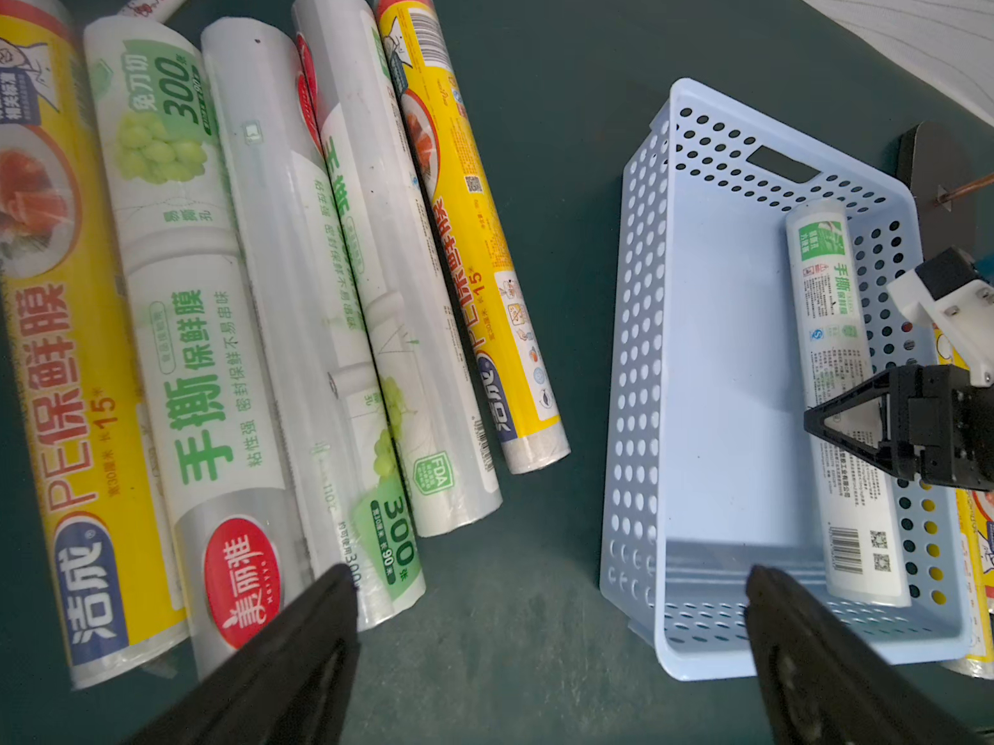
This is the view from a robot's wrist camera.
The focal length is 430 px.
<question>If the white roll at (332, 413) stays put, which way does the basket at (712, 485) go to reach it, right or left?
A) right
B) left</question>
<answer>B</answer>
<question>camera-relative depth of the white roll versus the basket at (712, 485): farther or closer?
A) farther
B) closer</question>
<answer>B</answer>
